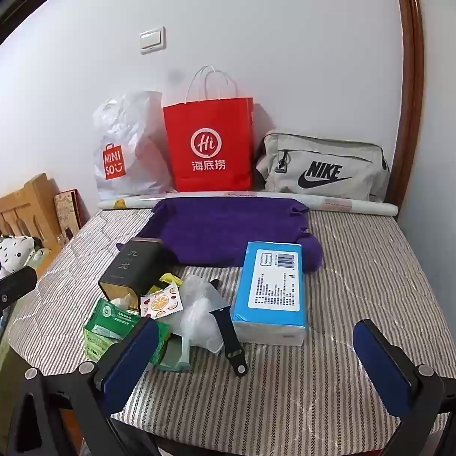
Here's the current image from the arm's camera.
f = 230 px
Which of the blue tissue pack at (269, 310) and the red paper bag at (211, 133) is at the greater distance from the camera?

Checking the blue tissue pack at (269, 310) against the red paper bag at (211, 133), the farther from the camera turns out to be the red paper bag.

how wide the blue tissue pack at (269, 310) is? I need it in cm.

The blue tissue pack at (269, 310) is roughly 8.7 centimetres across.

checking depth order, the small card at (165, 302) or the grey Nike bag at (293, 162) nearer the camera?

In the depth comparison of the small card at (165, 302) and the grey Nike bag at (293, 162), the closer one is the small card.

